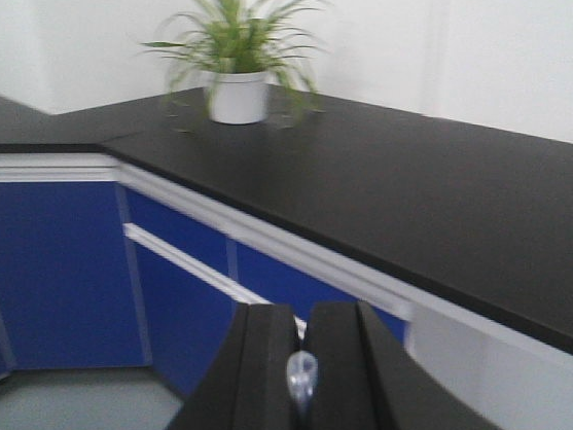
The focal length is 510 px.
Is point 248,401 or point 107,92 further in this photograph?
point 107,92

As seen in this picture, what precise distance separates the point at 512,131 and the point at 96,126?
101.1cm

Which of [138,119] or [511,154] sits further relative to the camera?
[138,119]

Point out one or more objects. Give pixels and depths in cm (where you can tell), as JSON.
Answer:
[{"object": "transparent chemical", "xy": [301, 379]}, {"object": "bench", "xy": [404, 194], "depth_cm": 87.4}]

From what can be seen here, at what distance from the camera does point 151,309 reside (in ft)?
4.266

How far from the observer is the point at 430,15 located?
1253 millimetres

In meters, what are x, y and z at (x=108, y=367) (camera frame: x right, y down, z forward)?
(-0.517, 0.445, 1.508)

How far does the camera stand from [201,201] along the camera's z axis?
37.61 inches

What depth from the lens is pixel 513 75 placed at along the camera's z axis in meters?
1.169

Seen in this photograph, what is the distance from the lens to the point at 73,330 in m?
1.361

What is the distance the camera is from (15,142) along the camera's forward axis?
1.145 metres

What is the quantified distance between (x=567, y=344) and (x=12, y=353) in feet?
4.475

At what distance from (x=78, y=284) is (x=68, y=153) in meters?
0.348

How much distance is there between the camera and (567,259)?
0.676 metres

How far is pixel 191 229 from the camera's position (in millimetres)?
1036

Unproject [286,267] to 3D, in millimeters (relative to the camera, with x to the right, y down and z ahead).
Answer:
(0, 91, 868)

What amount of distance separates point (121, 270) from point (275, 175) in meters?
0.541

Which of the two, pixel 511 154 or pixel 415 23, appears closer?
pixel 511 154
